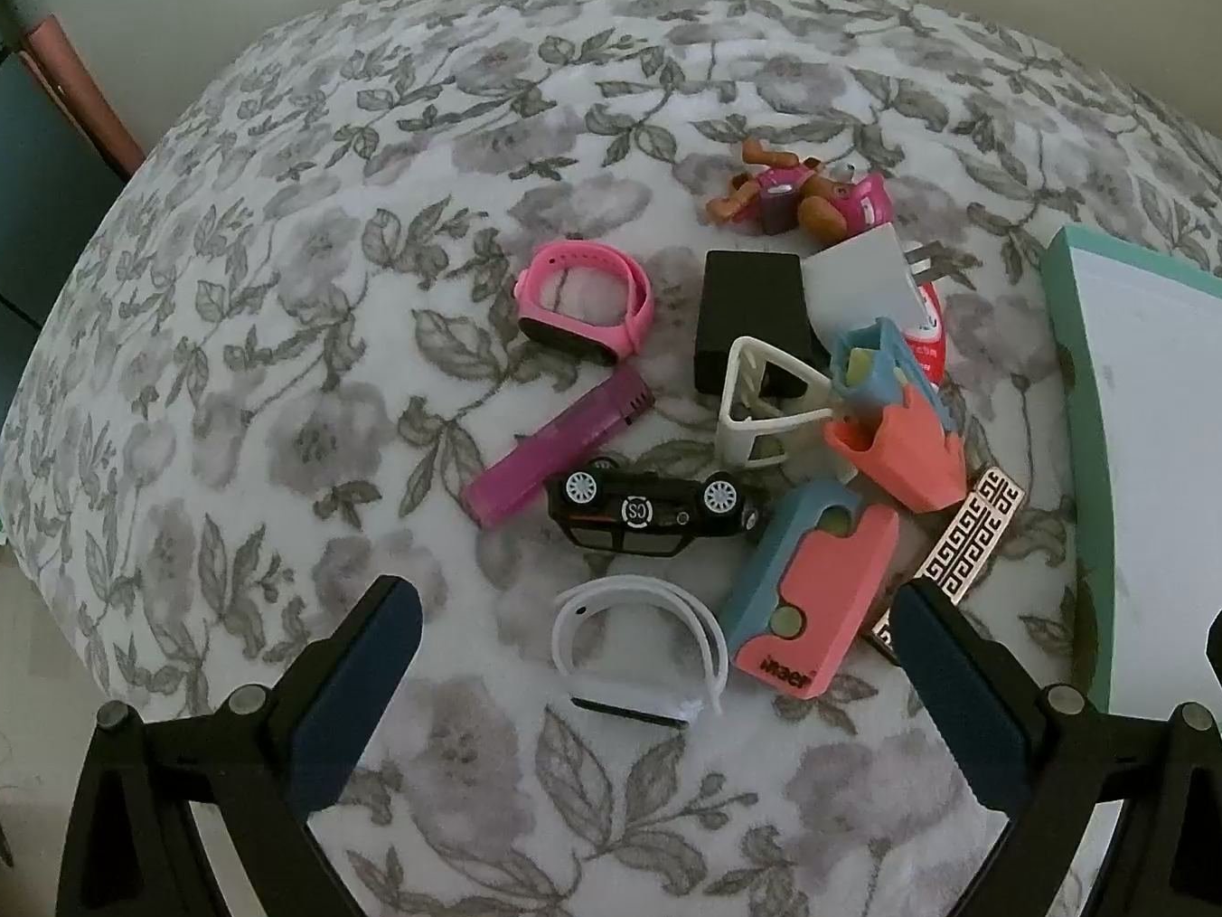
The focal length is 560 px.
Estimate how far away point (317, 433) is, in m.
0.223
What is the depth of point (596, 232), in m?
0.248
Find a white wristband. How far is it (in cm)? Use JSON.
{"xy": [637, 647], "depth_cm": 17.9}
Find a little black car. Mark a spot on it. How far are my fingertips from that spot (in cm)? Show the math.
Where the fingertips would meet: at (651, 568), depth ≈ 13.1 cm
Little black car: at (655, 512), depth ≈ 16.9 cm
Forward = object depth − fingertip depth = 16.9 − 13.1 = 3.8 cm
Right of the fingertips ≈ 0.1 cm
Down from the fingertips ≈ -0.8 cm
Straight-line distance = √(forward² + right² + down²) = √(3.8² + 0.1² + (-0.8)²) = 3.9 cm
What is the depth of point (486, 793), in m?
0.162
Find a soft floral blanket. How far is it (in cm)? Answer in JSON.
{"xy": [312, 308], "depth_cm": 25.2}
